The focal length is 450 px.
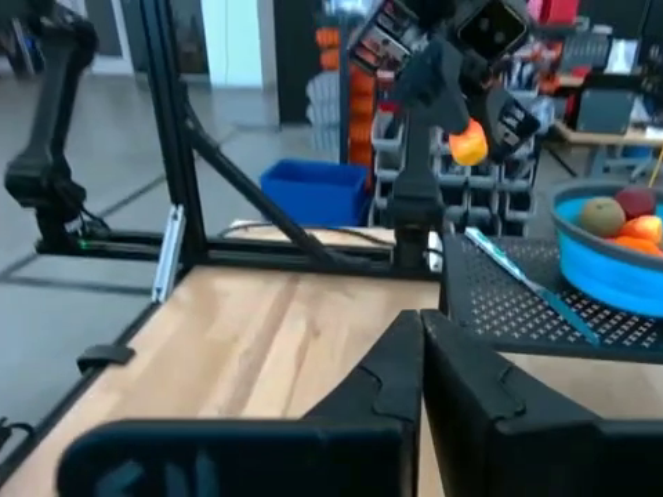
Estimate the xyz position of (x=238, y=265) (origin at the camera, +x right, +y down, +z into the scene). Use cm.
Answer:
(-15.4, 2.9, 77.1)

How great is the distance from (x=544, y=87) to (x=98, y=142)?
153.20 inches

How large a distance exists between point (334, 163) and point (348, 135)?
0.267 metres

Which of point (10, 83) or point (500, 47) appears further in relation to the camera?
point (10, 83)

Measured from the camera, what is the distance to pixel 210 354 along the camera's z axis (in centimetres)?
58.0

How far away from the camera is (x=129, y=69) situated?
16.875ft

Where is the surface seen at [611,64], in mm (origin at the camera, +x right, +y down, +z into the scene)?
(2509, -1658, 3777)

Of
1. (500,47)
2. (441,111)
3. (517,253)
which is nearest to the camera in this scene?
(441,111)

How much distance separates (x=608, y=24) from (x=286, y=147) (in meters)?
3.319

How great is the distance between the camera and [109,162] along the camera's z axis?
3.882m

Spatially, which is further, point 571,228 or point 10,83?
point 10,83

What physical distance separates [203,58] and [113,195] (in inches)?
101.37

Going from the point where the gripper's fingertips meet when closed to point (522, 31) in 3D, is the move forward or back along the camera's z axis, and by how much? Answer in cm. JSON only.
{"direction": "forward", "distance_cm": 24.3}

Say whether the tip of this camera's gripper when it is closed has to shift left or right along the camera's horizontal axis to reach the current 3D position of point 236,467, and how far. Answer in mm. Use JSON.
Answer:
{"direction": "left", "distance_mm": 29}

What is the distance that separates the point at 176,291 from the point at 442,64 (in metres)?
0.538

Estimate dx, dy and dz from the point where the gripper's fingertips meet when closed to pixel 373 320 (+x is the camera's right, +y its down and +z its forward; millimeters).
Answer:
(40, 83, 523)

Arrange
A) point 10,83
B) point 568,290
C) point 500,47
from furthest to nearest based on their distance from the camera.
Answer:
point 10,83 > point 568,290 > point 500,47

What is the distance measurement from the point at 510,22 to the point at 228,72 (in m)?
5.101

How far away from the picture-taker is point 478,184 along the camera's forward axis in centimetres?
224.3

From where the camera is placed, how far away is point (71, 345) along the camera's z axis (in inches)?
76.95

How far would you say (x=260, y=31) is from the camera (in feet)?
15.322

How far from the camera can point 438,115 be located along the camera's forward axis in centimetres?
33.2

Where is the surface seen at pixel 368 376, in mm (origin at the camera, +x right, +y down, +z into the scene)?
(6, 20, 70)

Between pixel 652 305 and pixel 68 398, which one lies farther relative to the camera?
pixel 68 398

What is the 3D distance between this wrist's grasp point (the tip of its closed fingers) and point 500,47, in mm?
339

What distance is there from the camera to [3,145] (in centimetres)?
449.8

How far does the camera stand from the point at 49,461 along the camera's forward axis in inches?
17.71
